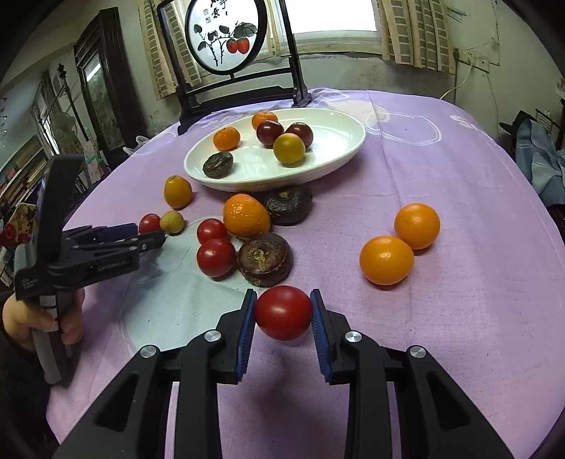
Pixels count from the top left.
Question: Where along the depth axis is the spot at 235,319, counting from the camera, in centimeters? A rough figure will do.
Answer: Approximately 9 centimeters.

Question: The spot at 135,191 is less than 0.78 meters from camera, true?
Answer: Yep.

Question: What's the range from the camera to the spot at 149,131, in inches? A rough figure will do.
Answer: Approximately 49 inches.

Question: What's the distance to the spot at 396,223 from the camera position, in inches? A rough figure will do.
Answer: Approximately 6 inches.

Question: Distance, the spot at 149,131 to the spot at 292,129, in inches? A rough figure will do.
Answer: Approximately 62 inches.

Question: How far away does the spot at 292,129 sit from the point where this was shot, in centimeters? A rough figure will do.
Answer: Approximately 26 centimeters.

